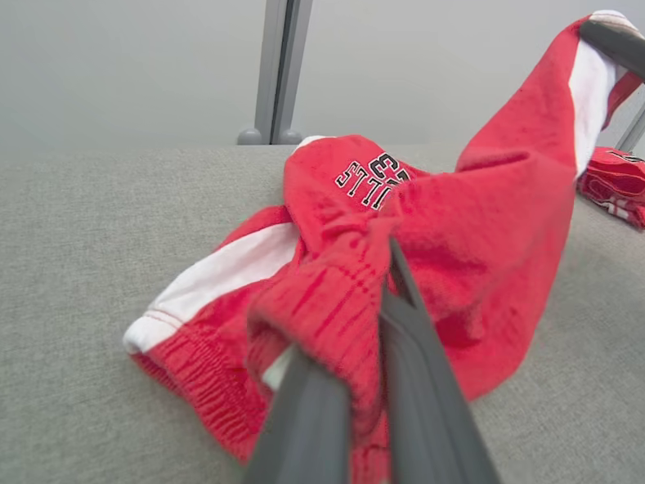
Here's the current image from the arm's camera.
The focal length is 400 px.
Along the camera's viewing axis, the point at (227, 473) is 160 mm out.
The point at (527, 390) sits 207 mm from the camera.
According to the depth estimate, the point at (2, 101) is 525 mm from the camera.
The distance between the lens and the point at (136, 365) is 186 mm.
